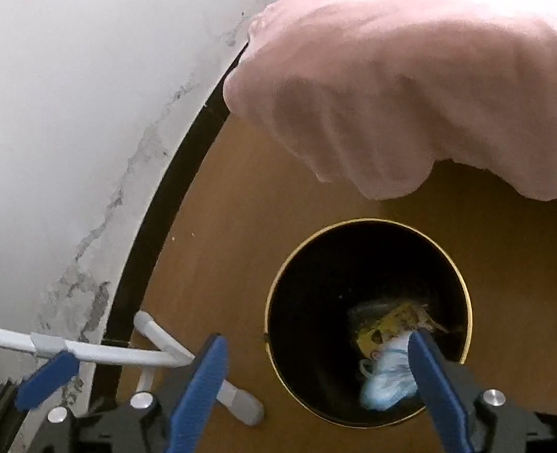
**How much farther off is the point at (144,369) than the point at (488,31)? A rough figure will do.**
518 mm more distance.

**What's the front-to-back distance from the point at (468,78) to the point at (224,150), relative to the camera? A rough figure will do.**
About 774 mm.

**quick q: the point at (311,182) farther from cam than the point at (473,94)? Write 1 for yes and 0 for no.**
1

